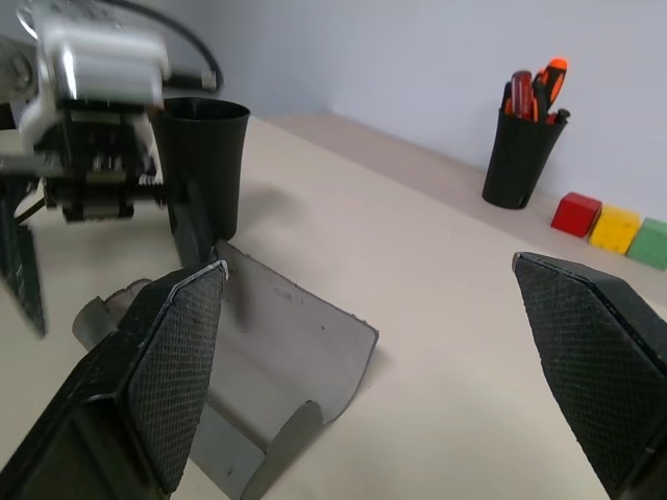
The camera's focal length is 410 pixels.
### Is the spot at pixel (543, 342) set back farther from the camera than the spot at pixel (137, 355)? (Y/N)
Y.

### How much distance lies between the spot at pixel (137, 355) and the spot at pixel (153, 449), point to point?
1.5 centimeters.

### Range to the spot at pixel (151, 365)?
6.3 centimeters.

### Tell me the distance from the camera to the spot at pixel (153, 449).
6.2 centimeters.

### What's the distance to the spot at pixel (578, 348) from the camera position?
7.4 centimeters.

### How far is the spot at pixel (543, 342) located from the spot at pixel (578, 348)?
1.3 centimeters.

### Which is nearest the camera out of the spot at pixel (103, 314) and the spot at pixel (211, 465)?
The spot at pixel (211, 465).

